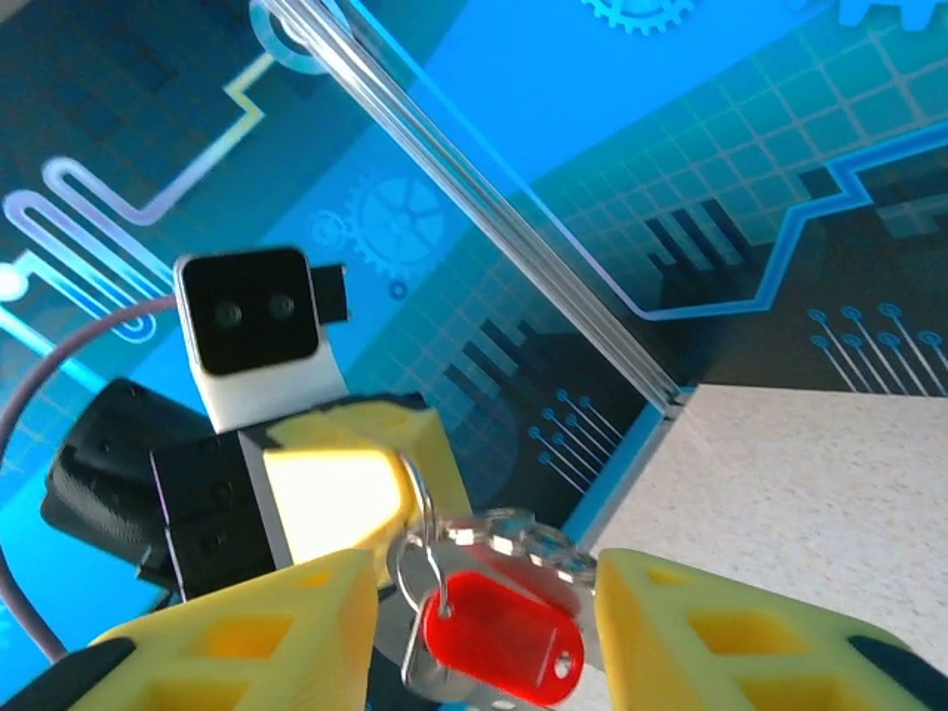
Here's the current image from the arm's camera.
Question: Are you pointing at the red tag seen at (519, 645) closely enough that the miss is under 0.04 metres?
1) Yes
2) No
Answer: 1)

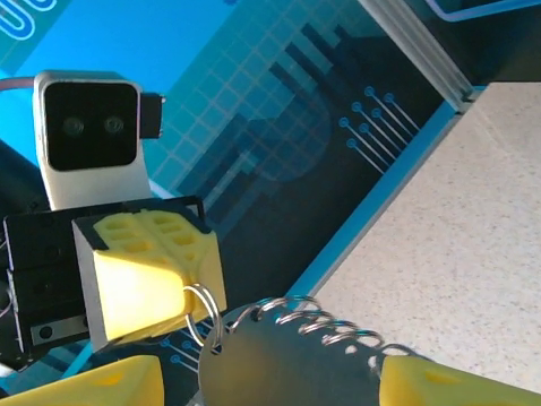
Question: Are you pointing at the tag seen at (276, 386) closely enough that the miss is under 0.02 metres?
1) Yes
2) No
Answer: 2)

